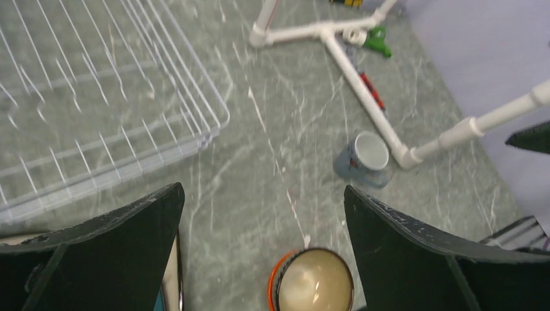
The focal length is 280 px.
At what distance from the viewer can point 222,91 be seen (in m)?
0.522

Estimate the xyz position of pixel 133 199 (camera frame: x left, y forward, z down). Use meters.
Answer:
(0.200, 0.397, 0.060)

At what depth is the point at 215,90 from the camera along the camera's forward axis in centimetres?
51.6

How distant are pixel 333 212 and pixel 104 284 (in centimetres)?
45.2

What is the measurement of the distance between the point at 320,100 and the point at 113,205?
430 mm

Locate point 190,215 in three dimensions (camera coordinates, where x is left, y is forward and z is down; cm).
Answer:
(12.5, 41.5, 8.6)

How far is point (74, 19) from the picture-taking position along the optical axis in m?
0.476

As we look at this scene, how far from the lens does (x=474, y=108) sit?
0.760 m

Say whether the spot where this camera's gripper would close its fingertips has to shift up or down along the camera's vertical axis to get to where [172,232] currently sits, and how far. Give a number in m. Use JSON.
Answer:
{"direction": "down", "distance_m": 0.019}

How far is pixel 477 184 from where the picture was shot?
2.196 ft

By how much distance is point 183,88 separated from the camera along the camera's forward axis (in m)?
0.497

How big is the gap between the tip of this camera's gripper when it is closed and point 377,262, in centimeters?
6.9

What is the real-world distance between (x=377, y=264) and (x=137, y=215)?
8.8 cm

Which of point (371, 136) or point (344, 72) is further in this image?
point (344, 72)

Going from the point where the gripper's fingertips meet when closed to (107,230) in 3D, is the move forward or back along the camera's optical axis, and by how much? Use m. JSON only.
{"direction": "back", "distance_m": 0.066}

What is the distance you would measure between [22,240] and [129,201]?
0.119m

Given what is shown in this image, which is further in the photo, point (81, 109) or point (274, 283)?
point (81, 109)

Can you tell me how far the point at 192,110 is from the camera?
1.596 ft

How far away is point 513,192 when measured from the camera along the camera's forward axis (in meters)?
0.709

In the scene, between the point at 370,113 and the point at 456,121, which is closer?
the point at 370,113

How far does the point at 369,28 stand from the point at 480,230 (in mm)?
558

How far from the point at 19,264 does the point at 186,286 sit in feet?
1.193

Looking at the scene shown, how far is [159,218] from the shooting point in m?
0.118

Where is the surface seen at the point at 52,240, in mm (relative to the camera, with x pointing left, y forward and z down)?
(60, 75, 23)

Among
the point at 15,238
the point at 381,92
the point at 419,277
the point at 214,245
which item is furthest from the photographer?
the point at 381,92

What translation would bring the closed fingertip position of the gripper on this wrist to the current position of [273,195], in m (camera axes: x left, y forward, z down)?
(-0.005, 0.325, 0.048)

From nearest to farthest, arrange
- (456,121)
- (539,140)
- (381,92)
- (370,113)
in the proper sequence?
(539,140) < (370,113) < (381,92) < (456,121)
